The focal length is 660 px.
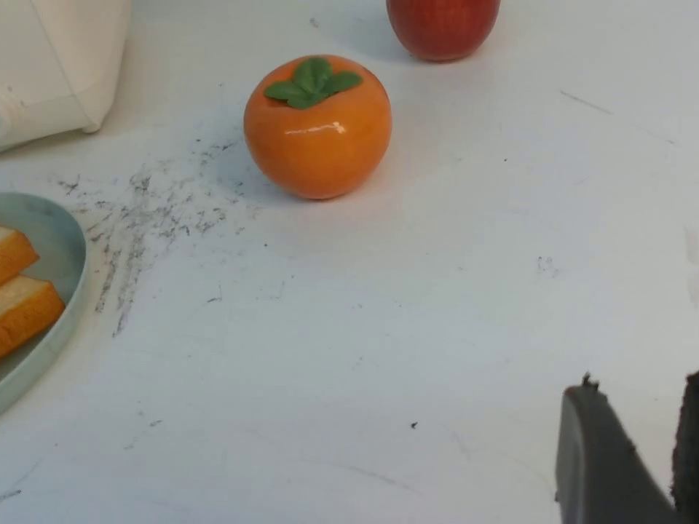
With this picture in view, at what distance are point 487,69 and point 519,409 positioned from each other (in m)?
0.292

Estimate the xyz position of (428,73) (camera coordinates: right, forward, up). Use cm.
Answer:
(5.8, 48.3, 13.8)

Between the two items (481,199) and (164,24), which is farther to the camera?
(164,24)

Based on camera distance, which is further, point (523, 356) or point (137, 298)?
point (137, 298)

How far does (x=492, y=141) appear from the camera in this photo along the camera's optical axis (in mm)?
402

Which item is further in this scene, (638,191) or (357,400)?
(638,191)

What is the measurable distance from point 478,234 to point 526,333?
72mm

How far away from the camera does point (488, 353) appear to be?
0.922 feet

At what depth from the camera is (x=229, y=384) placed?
29.3 centimetres

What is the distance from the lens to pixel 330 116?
346 millimetres

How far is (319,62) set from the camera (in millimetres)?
379

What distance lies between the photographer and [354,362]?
11.43 inches

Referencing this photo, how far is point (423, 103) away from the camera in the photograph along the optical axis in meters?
0.450

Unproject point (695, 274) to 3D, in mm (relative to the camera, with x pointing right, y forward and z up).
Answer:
(158, 295, -5)

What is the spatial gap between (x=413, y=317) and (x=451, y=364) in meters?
0.033

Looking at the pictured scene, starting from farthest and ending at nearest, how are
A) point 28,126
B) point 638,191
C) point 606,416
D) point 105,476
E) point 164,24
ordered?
point 164,24
point 28,126
point 638,191
point 105,476
point 606,416

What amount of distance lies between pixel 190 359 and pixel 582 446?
0.244 m

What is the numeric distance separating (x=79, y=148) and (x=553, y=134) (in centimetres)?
32.4

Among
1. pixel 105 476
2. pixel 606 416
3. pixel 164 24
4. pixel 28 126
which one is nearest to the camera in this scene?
pixel 606 416

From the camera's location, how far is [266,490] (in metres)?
0.252

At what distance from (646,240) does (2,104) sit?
38.9 cm

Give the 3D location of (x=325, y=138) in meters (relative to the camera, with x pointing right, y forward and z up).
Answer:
(-0.012, 0.345, 0.064)

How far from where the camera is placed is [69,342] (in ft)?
1.084
